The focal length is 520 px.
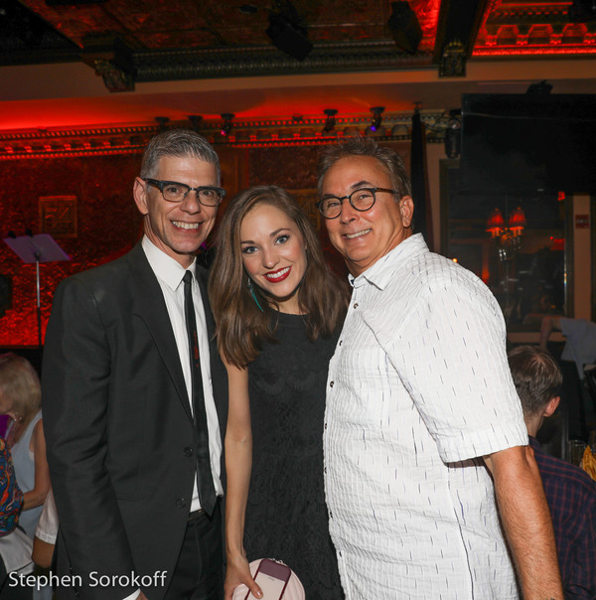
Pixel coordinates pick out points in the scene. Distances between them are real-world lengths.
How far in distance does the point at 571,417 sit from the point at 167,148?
520 cm

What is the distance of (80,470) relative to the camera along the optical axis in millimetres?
1400

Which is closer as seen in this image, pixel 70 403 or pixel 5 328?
pixel 70 403

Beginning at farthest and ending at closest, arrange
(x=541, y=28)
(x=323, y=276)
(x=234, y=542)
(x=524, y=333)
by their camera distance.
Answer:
(x=524, y=333)
(x=541, y=28)
(x=323, y=276)
(x=234, y=542)

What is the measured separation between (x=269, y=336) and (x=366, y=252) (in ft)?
2.01

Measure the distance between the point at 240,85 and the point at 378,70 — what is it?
1.54 m

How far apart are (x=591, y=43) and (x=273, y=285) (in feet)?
17.2

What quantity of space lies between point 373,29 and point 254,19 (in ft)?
3.99

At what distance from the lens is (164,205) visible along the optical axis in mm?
1708

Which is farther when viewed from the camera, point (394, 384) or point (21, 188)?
point (21, 188)

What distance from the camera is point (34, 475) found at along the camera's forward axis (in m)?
2.74

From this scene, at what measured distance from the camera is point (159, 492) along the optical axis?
4.99 ft

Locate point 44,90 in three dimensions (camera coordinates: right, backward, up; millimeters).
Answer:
(-2923, -5961, 2408)

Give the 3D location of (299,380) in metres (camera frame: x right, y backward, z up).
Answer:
(0.01, -1.96, -0.31)

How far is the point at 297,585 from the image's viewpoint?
1705 millimetres

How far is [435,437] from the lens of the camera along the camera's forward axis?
1152mm

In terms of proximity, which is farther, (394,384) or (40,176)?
(40,176)

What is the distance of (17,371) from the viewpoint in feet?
9.48

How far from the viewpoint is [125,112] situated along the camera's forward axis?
6.67 meters

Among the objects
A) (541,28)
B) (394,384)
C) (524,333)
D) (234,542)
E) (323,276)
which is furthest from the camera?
(524,333)

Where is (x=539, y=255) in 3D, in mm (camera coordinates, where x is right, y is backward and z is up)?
(3421, -7320, 625)

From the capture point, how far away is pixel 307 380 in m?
1.96

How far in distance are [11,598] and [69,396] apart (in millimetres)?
1453
